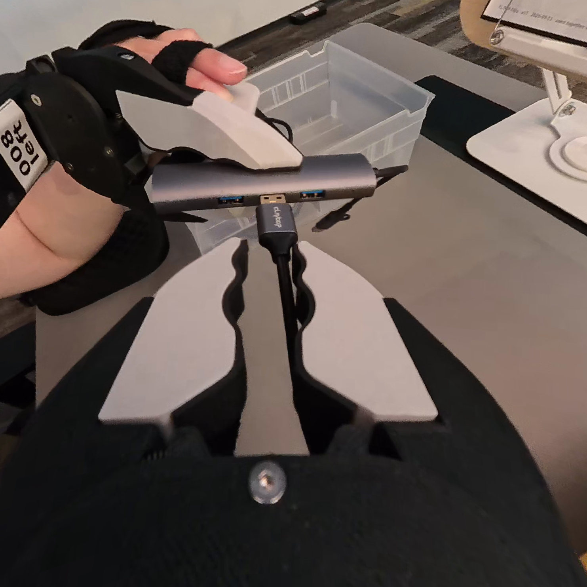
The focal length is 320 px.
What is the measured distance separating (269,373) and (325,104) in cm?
41.9

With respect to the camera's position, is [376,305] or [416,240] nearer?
[376,305]

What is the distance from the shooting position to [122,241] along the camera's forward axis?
1.352ft

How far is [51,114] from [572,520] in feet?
1.33

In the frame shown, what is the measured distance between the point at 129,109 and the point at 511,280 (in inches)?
13.85

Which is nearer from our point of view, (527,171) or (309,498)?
(309,498)

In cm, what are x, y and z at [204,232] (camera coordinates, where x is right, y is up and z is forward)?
(-9.3, 6.5, 31.7)

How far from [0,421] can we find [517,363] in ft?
4.64

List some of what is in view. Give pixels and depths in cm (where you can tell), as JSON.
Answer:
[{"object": "hub", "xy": [263, 184], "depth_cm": 14.9}, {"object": "grey braided plug", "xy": [274, 221], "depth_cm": 13.6}, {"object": "dark table", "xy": [489, 311], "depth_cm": 31.5}, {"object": "black usb cable", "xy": [286, 303]}, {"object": "white stand", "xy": [571, 167], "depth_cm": 36.7}]

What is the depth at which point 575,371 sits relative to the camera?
0.28 meters

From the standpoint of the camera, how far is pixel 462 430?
6.7cm

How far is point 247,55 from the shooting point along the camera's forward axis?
7.422ft

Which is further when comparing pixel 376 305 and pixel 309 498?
pixel 376 305

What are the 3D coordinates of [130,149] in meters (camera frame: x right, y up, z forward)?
(-0.094, 0.083, 0.168)

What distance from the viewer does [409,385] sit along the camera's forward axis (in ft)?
0.24

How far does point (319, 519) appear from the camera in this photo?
0.05m

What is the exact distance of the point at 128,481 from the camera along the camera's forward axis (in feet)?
0.17

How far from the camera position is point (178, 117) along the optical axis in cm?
13.7
